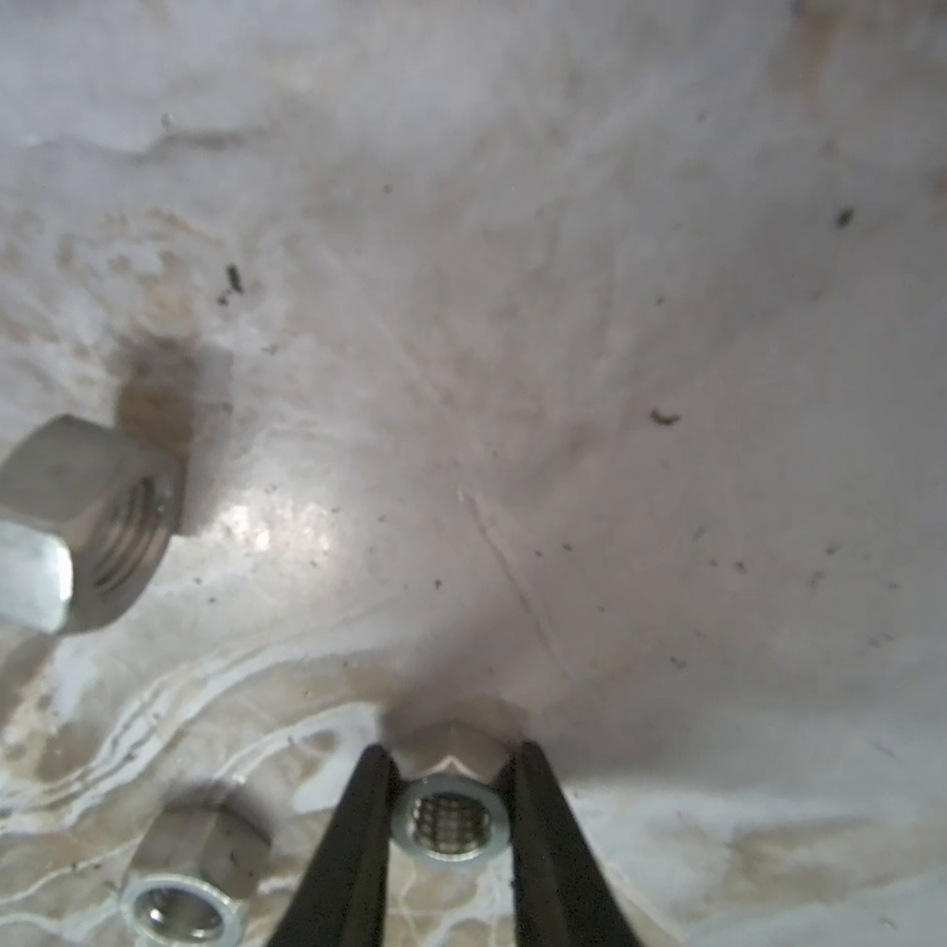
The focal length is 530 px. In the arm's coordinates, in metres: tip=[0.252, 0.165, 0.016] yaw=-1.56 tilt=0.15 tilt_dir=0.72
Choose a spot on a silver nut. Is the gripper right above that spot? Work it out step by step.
Silver nut: pixel (446, 807)
Where the gripper would land: (446, 775)
Offset right in the image ≈ 0.000 m
Offset up in the image ≈ -0.004 m
Image right, in the arm's axes = (cos(yaw), sin(yaw)) = (cos(-1.56), sin(-1.56)) = (0.011, -1.000)
Image up, in the arm's axes = (-sin(yaw), cos(yaw)) = (1.000, 0.011)
Move = offset right · image right + offset up · image up = 0.000 · (0.011, -1.000) + (-0.004) · (1.000, 0.011) = (-0.004, 0.000) m
Goal = tip + move = (0.252, 0.165) + (-0.004, 0.000) = (0.248, 0.165) m
Length of the move = √((-0.004)² + 0.000²) = 0.004 m
Lined up (within 0.02 m)? 0.004 < 0.02, so yes
